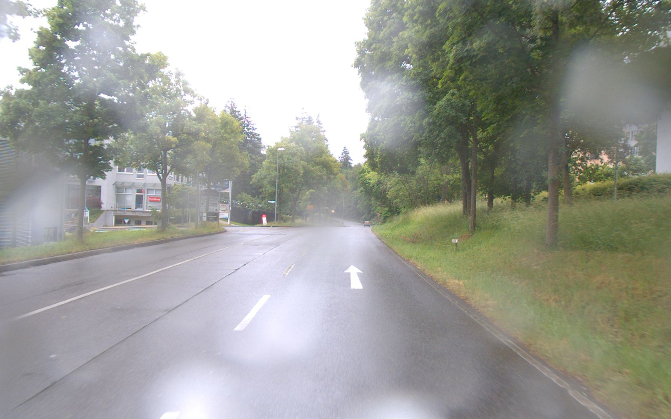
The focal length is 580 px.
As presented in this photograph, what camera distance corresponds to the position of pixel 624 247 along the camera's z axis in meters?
11.7

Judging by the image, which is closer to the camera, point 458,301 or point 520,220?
point 458,301

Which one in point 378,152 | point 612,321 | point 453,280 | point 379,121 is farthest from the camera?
point 379,121

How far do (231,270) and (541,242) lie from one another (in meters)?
7.95

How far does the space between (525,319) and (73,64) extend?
58.5 feet

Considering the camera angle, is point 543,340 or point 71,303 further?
point 71,303

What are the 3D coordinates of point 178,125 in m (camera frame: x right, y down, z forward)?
(-8.28, -4.22, 30.45)

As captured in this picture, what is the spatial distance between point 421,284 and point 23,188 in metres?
26.7

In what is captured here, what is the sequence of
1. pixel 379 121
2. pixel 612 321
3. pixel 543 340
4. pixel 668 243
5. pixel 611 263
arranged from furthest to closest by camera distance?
pixel 379 121 → pixel 611 263 → pixel 668 243 → pixel 612 321 → pixel 543 340

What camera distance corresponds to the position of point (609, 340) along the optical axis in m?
7.30

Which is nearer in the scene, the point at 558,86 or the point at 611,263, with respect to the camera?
the point at 611,263

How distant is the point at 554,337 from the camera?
6884 mm

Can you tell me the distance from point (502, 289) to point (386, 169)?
23.1 meters

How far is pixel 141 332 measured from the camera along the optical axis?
7154 millimetres

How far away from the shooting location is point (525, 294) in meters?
10.3

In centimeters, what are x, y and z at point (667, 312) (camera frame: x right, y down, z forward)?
(466, 139, 808)

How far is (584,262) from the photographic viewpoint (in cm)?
1238

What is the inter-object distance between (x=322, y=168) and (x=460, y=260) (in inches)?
2485

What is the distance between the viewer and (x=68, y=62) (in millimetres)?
20029

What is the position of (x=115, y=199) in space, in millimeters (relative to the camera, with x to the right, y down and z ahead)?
(-26427, -1174, 69581)

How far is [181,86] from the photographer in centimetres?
3281

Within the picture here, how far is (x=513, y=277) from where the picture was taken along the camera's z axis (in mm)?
11961

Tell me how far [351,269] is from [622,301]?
726 centimetres
